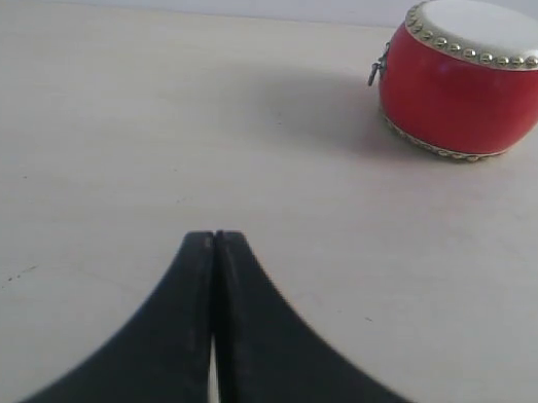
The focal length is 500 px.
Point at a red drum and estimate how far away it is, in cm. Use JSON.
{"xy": [461, 68], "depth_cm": 39.5}
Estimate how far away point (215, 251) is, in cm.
10.3
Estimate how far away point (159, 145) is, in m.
0.439
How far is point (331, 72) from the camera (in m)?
0.566
